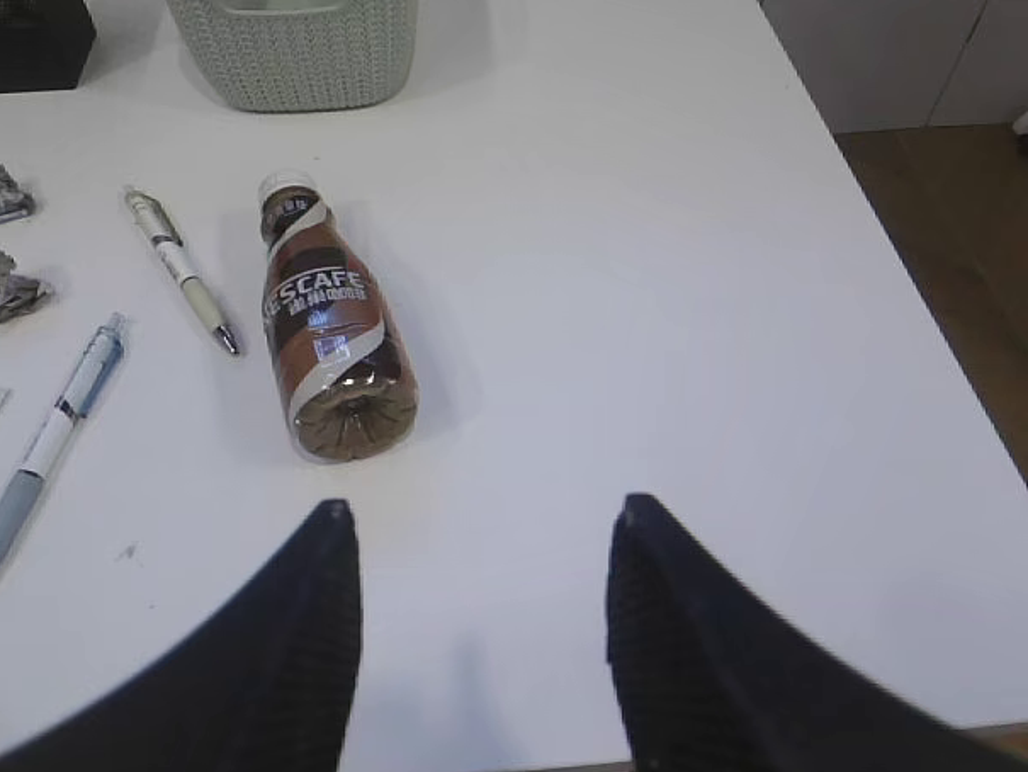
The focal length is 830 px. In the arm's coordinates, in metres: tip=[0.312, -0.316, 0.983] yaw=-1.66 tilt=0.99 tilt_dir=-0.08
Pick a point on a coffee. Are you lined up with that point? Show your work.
Coffee: at (327, 322)
Where the gripper would land, going straight down: (476, 738)
Gap right in the picture ≈ -0.062 m
Gap up in the picture ≈ 0.157 m
Picture right, in the arm's axes = (cos(yaw), sin(yaw)) = (cos(-1.66), sin(-1.66)) = (-0.089, -0.996)
Picture up, in the arm's axes = (-sin(yaw), cos(yaw)) = (0.996, -0.089)
Move = gap right * picture right + gap up * picture up = -0.062 * (-0.089, -0.996) + 0.157 * (0.996, -0.089) = (0.162, 0.048) m
Goal = tip + move = (0.312, -0.316) + (0.162, 0.048) = (0.474, -0.268) m
Distance to move = sqrt(0.162^2 + 0.048^2) = 0.169 m
Lined up (within 0.02 m)? 0.169 >= 0.02, so no
